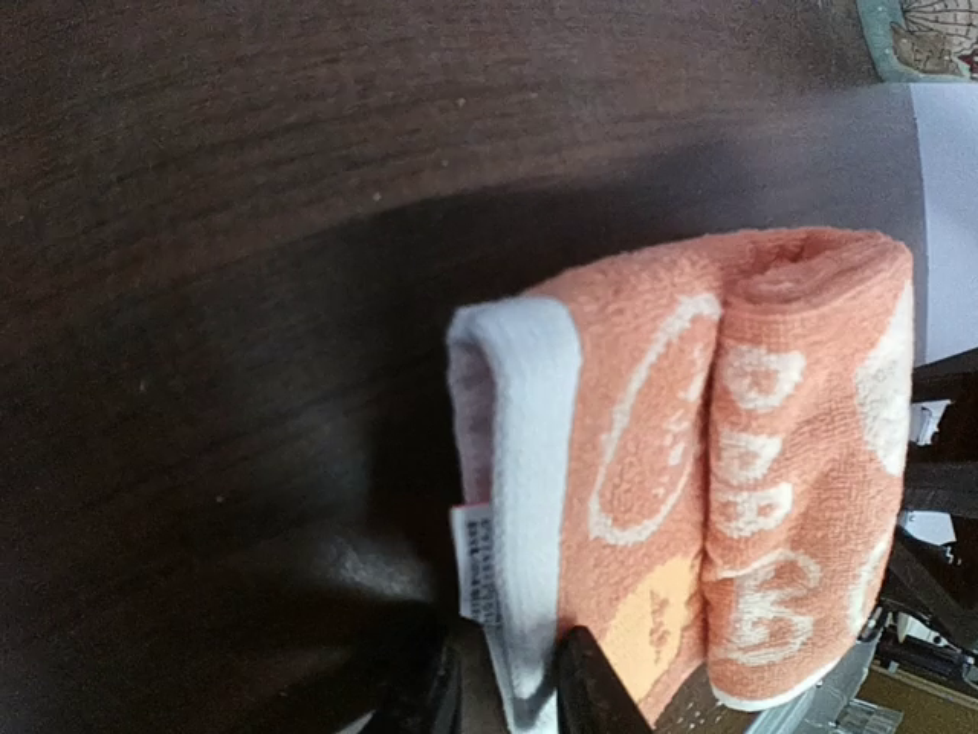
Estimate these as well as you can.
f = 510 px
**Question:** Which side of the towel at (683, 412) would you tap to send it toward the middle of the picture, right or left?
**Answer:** right

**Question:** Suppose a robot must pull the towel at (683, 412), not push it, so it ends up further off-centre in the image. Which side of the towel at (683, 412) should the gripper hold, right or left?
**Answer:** right

